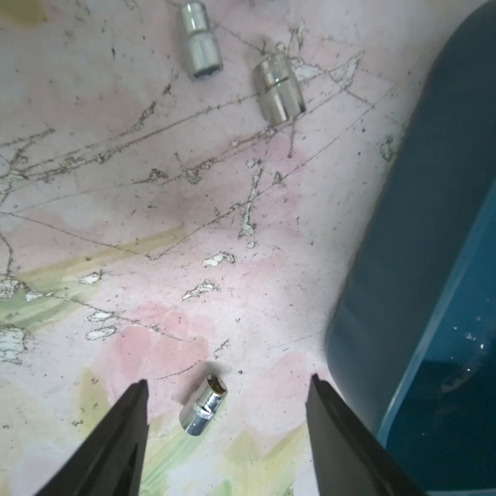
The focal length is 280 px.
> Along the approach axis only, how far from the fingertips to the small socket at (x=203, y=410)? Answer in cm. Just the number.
4.1
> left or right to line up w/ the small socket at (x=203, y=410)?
left
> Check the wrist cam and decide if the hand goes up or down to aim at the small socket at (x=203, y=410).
down
